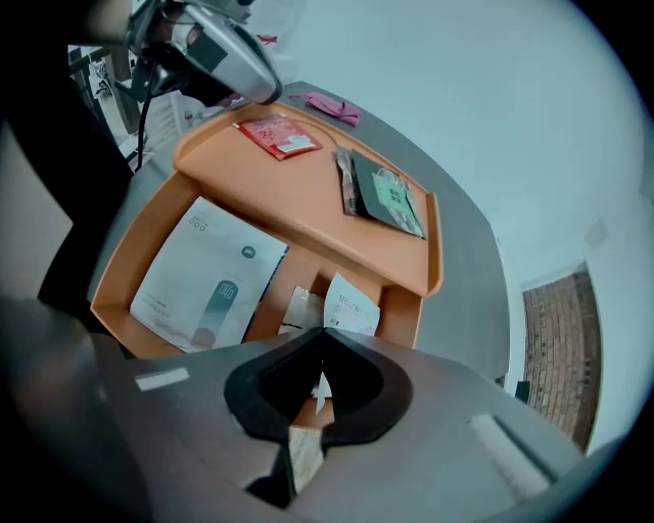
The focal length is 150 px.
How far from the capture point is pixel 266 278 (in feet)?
0.41

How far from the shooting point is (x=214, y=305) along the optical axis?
10.0cm

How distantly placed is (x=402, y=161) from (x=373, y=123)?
19.6 cm

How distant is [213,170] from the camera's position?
85 mm

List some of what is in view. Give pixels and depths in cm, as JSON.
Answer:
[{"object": "orange tray", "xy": [308, 205], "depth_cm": 10.3}]

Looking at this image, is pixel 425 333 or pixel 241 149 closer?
pixel 241 149

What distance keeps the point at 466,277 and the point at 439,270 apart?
0.29 metres

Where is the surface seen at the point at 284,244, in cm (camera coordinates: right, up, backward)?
(-3.9, 1.1, -14.1)

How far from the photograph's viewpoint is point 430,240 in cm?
13.9

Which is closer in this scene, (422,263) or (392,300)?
(422,263)

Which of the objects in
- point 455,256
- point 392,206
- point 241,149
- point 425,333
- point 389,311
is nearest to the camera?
point 241,149

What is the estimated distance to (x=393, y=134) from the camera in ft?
1.41

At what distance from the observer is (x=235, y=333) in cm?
10.2

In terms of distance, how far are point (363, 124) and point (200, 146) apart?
18.11 inches

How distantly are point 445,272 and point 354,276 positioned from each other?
0.23m

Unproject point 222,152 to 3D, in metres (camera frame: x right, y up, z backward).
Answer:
(-0.079, 0.078, -0.091)

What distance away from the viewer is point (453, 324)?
0.22m

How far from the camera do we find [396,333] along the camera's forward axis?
0.13m
